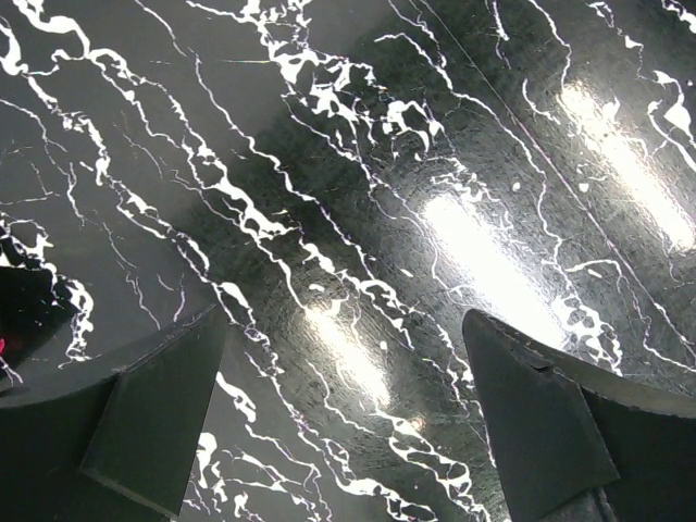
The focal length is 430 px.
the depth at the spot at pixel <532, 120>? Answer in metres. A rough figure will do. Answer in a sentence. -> It's about 0.30 metres away.
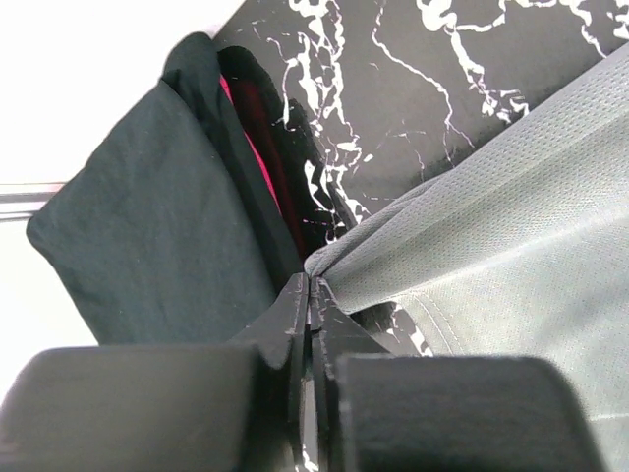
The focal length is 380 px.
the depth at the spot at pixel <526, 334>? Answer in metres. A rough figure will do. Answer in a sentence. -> It's about 0.19 metres away.
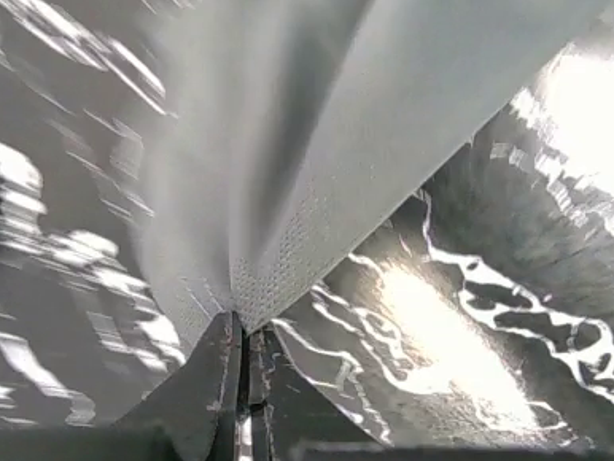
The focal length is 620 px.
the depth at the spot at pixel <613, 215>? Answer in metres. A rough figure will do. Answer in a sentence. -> It's about 0.29 metres away.
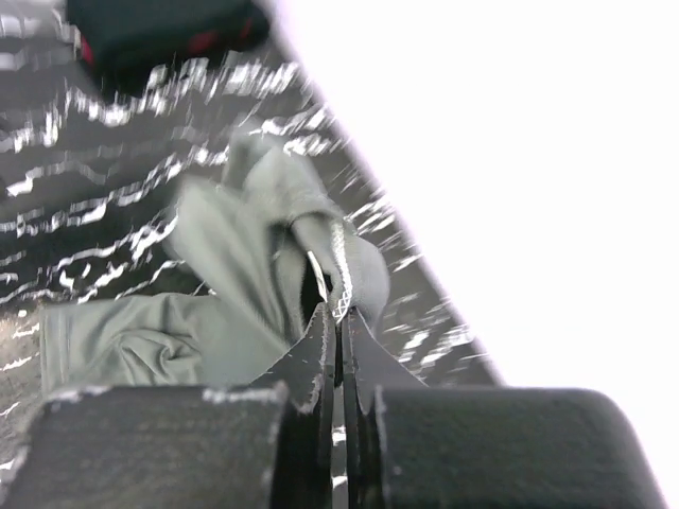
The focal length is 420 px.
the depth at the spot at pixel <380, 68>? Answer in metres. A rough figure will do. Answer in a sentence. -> It's about 0.49 metres away.
